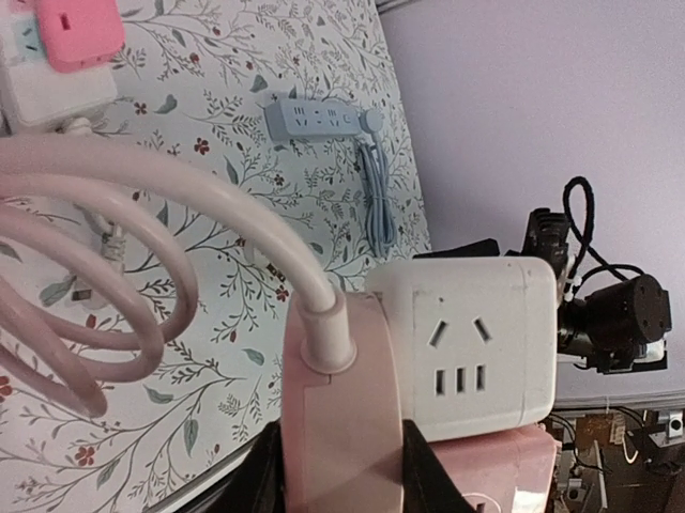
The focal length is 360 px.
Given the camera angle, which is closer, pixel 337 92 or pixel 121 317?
pixel 121 317

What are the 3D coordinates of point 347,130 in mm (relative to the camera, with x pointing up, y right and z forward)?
(163, 11, 473)

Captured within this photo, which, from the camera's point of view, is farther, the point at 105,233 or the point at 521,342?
the point at 105,233

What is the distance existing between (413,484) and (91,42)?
280mm

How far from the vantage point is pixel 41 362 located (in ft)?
0.57

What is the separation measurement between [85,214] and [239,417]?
0.718 feet

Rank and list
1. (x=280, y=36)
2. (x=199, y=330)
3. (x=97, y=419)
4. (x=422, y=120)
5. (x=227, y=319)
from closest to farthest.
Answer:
(x=97, y=419) < (x=199, y=330) < (x=227, y=319) < (x=280, y=36) < (x=422, y=120)

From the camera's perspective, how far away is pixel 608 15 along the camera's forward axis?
510 mm

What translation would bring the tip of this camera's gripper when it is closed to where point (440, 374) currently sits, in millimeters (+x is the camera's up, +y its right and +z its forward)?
(19, 27, 0)

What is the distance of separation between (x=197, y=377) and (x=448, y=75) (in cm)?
77.2

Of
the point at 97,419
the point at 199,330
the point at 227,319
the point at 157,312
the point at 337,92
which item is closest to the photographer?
the point at 97,419

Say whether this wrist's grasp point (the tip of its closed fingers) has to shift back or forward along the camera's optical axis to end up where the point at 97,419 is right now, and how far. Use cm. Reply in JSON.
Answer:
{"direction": "forward", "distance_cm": 10.6}

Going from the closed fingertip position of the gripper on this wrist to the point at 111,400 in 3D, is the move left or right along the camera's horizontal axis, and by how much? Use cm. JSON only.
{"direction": "left", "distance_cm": 16.2}

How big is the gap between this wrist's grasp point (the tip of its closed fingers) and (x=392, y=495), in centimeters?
2.3

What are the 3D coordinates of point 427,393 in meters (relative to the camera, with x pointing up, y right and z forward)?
(-0.038, 0.024, 0.092)

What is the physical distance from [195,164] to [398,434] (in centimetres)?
29.0

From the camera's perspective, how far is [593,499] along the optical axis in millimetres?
541

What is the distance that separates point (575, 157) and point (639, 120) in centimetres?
17.1

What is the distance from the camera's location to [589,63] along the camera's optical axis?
1.846 ft

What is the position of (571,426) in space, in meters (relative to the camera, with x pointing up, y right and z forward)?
(-0.425, 0.561, 0.692)

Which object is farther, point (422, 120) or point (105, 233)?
point (422, 120)

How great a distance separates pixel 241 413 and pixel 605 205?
736mm

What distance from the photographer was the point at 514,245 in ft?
2.37

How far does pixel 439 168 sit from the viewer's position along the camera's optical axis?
30.87 inches

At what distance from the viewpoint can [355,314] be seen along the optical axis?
90 mm

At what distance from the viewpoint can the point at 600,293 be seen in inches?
10.22

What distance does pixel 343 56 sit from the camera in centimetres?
54.8
